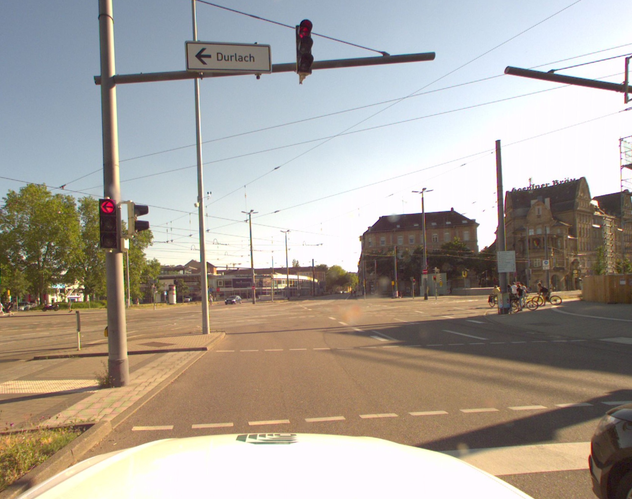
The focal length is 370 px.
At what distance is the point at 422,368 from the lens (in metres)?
7.71

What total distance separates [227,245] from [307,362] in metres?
20.6

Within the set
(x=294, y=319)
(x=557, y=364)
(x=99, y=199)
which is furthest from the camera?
(x=294, y=319)

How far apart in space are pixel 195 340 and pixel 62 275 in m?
66.1

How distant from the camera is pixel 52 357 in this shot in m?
8.65

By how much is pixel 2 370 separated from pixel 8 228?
60898mm

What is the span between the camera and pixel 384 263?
81256 millimetres

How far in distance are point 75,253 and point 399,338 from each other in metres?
57.1

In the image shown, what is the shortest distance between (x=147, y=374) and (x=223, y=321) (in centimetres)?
1384

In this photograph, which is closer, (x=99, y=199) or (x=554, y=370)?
(x=99, y=199)

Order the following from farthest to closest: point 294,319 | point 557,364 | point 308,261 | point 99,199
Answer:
1. point 308,261
2. point 294,319
3. point 557,364
4. point 99,199

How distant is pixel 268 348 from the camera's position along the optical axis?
34.2 ft

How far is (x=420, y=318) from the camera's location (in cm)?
2156

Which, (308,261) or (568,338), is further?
(308,261)

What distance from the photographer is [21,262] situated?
176 feet

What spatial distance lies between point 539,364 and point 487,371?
5.43 ft

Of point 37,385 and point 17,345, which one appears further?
point 17,345

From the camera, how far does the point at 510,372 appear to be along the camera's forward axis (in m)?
7.42

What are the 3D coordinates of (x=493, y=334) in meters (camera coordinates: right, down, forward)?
(6.34, 3.12, 14.31)

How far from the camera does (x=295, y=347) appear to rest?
34.6 ft

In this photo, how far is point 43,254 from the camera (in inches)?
2157

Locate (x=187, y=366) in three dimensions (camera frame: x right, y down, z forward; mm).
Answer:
(-2784, 2484, 7462)

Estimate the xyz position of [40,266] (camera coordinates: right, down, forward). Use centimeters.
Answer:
(-4229, 227, 5117)
